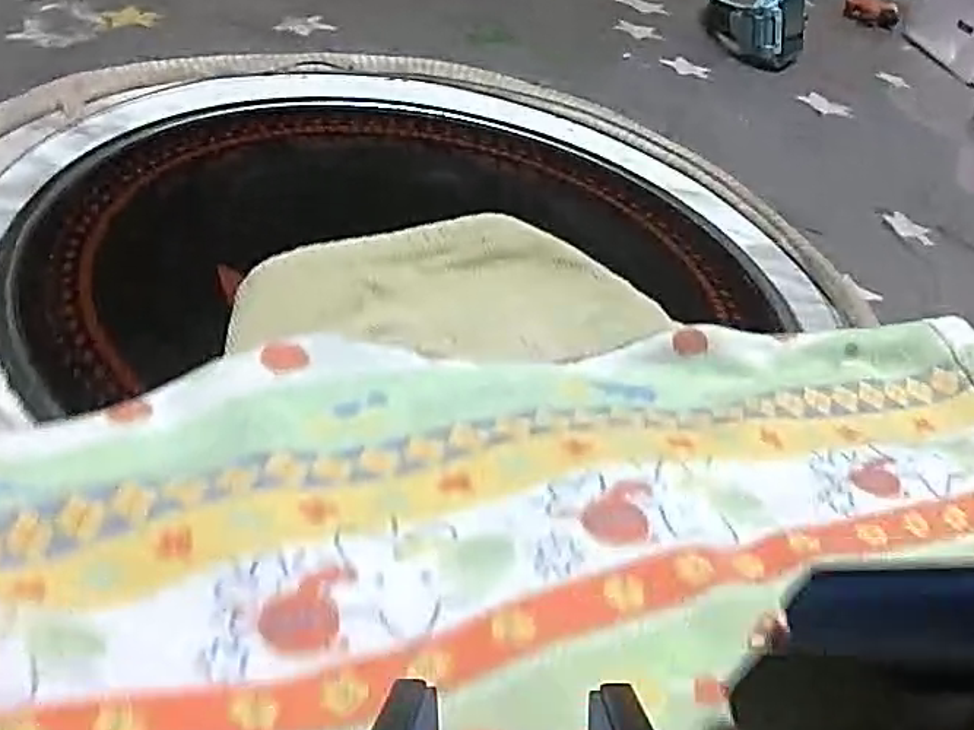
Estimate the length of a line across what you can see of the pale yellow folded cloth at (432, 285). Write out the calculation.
True size ≈ 11.5 cm
Endpoints: (239, 283), (638, 289)
Size in pixels = √((638 - 239)² + (289 - 283)²) = 399 px
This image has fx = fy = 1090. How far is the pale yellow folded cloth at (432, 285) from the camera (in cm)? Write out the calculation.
Depth = focal length × true size / size in pixels = 1090 × 11.5 / 399 = 31.4 cm
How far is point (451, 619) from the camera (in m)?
0.190
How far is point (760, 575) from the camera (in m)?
0.213
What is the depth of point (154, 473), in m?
0.203
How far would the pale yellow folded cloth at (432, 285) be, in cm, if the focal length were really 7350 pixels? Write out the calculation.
Depth = focal length × true size / size in pixels = 7350 × 11.5 / 399 = 211.8 cm
